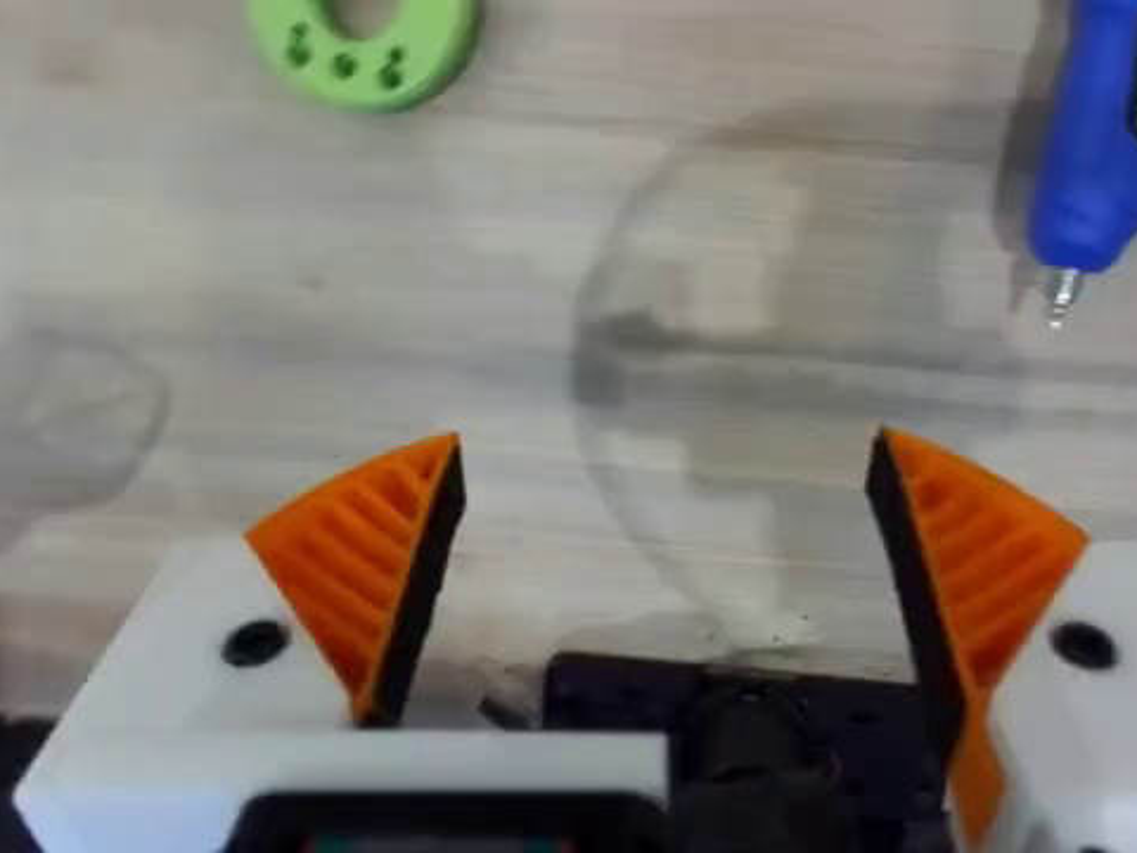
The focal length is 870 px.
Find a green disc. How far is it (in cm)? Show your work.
Pixel: (382, 72)
Opposite edges: (266, 55), (467, 55)
Size in the image = 467 - 266 = 201 px
Physical size: about 8.1 cm
Distance = focal length * physical size / size in the image = 870 * 8.1 / 201 = 35.1 cm
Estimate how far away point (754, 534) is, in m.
0.408
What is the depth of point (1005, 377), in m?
0.383
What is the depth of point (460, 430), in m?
0.405
